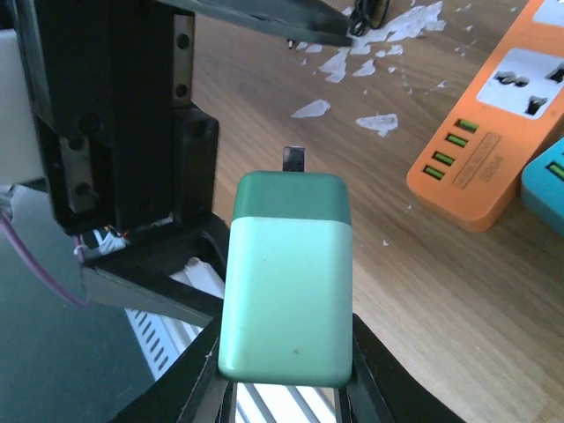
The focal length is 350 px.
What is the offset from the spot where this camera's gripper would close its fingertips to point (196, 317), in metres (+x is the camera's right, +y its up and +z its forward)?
(-0.030, -0.003, 0.023)

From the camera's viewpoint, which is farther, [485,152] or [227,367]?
[485,152]

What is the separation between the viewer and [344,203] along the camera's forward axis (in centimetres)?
7.6

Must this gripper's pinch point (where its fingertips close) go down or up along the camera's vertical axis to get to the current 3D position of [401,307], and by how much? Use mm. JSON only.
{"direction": "down", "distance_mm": 27}

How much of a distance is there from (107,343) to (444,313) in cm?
35.1

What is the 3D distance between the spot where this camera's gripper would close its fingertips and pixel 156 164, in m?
0.090

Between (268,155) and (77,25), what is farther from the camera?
(268,155)

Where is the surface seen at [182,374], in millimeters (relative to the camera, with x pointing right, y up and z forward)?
(-18, -29, 61)

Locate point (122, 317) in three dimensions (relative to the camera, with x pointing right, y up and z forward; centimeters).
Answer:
(-17.5, -11.5, 37.4)

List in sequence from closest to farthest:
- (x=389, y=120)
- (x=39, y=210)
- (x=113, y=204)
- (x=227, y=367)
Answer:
(x=227, y=367) → (x=113, y=204) → (x=389, y=120) → (x=39, y=210)

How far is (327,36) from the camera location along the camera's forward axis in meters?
0.067

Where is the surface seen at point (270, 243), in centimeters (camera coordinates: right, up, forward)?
(-0.3, -0.6, 7.1)

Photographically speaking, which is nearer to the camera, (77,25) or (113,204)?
(77,25)

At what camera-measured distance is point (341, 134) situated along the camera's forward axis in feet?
0.899

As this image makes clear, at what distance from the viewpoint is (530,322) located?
0.180 metres

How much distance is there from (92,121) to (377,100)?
20.8cm

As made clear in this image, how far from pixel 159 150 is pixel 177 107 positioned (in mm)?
19

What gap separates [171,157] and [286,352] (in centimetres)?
11.1

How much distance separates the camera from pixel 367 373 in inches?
2.39

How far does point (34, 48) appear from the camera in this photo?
0.099 metres

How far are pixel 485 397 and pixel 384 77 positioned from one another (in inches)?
8.70

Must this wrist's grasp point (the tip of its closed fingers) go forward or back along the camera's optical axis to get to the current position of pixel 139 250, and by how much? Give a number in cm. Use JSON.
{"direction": "forward", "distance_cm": 5.1}

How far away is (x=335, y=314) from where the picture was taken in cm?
6.5

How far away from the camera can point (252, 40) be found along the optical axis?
14.36 inches

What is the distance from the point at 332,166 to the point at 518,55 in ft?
0.437

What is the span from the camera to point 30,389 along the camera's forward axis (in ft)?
1.331

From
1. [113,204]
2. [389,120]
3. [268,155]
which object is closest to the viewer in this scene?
[113,204]
